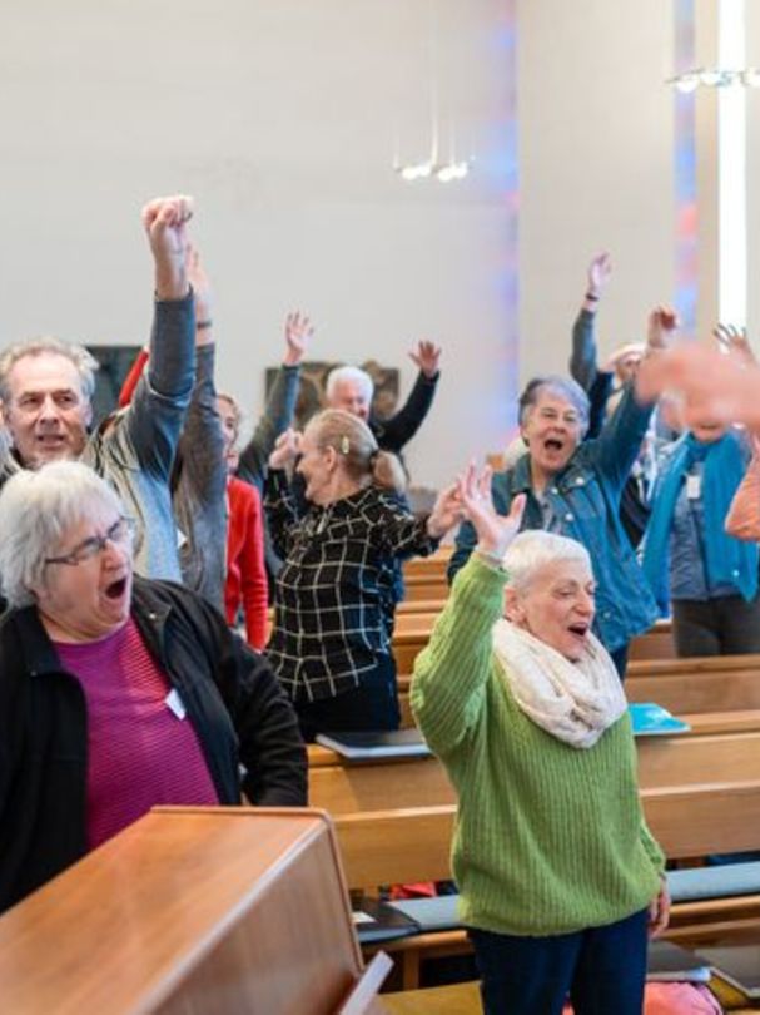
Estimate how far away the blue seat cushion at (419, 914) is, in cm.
439.5
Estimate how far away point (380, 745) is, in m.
4.484
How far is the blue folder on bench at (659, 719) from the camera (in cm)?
464.1
